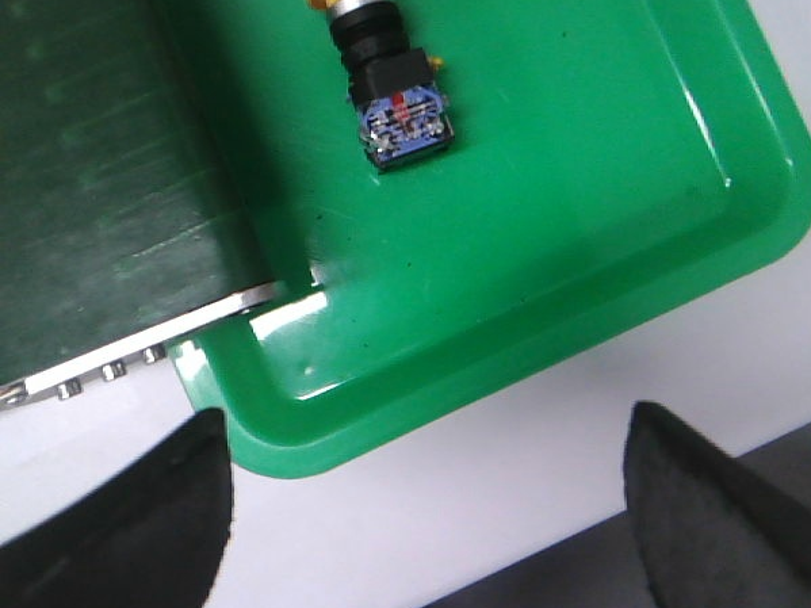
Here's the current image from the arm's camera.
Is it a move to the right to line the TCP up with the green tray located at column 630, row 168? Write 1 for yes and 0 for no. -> 1
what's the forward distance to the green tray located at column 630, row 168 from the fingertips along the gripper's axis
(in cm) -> It's 19.1 cm.
